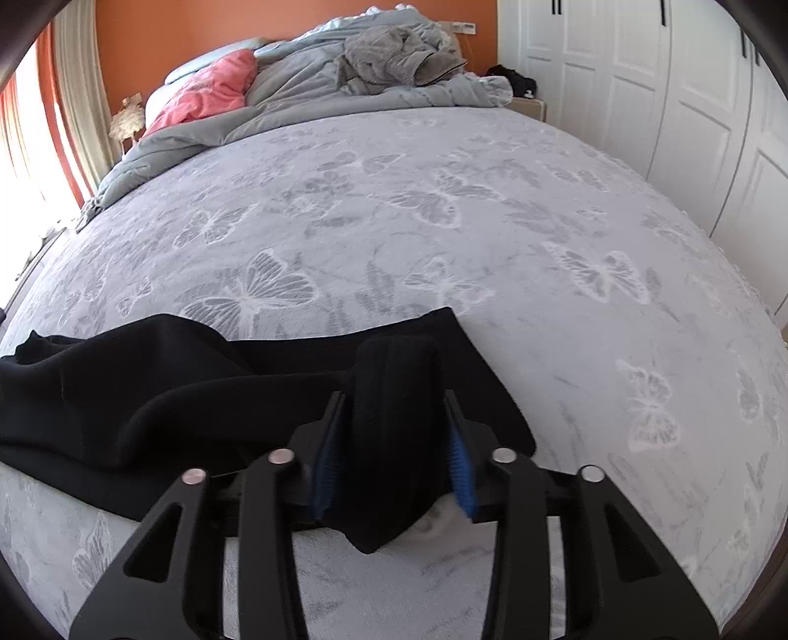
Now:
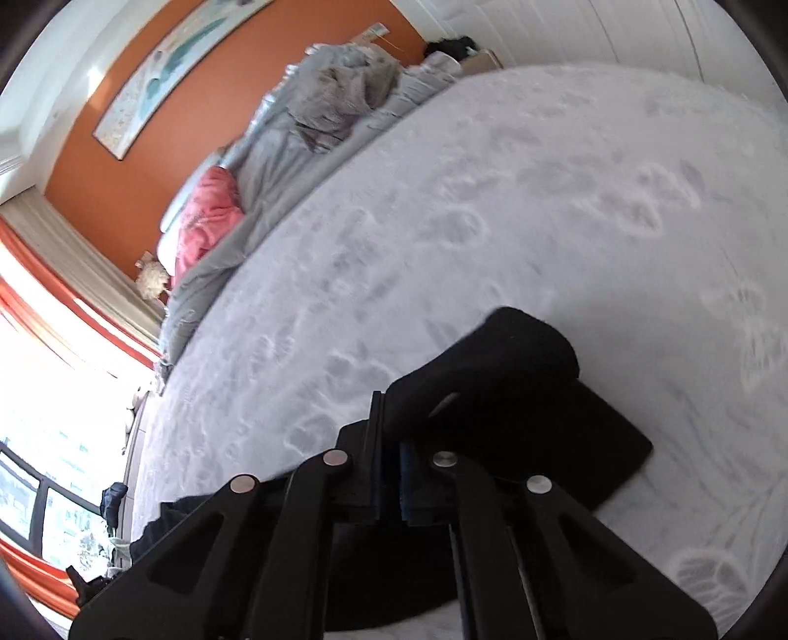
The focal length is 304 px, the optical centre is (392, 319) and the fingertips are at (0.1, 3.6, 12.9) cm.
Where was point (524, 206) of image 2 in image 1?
[501, 223]
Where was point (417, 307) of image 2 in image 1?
[366, 249]
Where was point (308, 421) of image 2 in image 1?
[214, 300]
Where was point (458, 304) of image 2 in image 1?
[404, 263]
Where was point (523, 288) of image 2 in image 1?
[468, 278]
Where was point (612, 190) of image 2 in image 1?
[580, 253]
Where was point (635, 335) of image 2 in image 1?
[548, 356]
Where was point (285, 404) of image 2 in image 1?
[198, 279]
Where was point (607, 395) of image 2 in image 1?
[509, 386]
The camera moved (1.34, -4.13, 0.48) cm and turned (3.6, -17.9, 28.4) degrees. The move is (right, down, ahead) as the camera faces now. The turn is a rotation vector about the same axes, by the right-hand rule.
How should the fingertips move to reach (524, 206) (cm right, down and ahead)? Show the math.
In image 1: (501, 223)
Lens distortion: noticeable, but triangulation still works here
Without the rotation = (501, 223) rotated by (-3.6, 17.9, -28.4) degrees = (550, 161)
Shift in y = 161 − 206 = -45 px
Pixels from centre = 161 − 319 = -158 px
Depth = (focal length × move down − pixels from centre × move ahead) / shift = (304 × (-4.13) − (-158) × 0.48) / (-45) = (-1255.52 − (-75.84)) / (-45) = -1179.68 / (-45) = 26.2 cm
Right of the camera ≈ 13.0 cm
Down from the camera ≈ -11.1 cm
Offset = (right, down, depth) − fingertips = (13.0, -11.1, 26.2) − (0.1, 3.6, 12.9) = (12.9, -14.7, 13.3) cm
Between the fingers? no
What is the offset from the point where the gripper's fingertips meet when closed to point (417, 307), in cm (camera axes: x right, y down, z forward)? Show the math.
In image 1: (366, 249)
Lens distortion: small
Without the rotation = (366, 249) rotated by (-3.6, 17.9, -28.4) degrees = (432, 265)
Shift in y = 265 − 307 = -42 px
Pixels from centre = 265 − 319 = -54 px
Depth = (focal length × move down − pixels from centre × move ahead) / shift = (304 × (-4.13) − (-54) × 0.48) / (-42) = (-1255.52 − (-25.92)) / (-42) = -1229.6 / (-42) = 29.3 cm
Right of the camera = (x − centre x) × depth / focal length = (417 − 392) × 29.3 / 304 = 2.4 cm
Down from the camera = (y − centre y) × depth / focal length = (307 − 319) × 29.3 / 304 = -1.2 cm
Offset = (right, down, depth) − fingertips = (2.4, -1.2, 29.3) − (0.1, 3.6, 12.9) = (2.3, -4.8, 16.4) cm
Between the fingers? no
